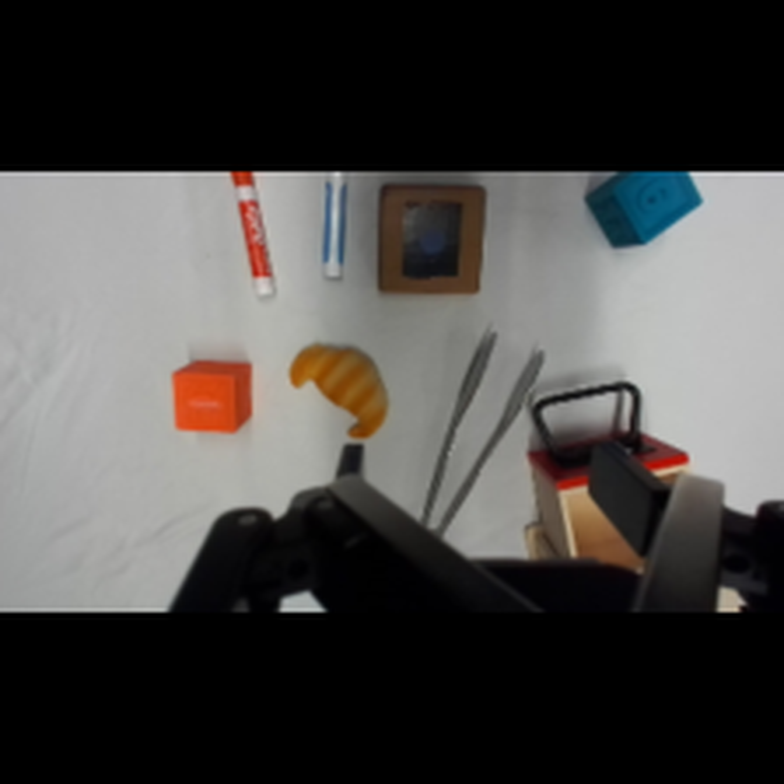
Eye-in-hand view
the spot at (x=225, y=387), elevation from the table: 1.9 inches
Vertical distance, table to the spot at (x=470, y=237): 1.5 inches
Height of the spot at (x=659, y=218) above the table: 2.0 inches
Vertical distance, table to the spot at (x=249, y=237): 0.6 inches
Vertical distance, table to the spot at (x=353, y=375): 0.8 inches
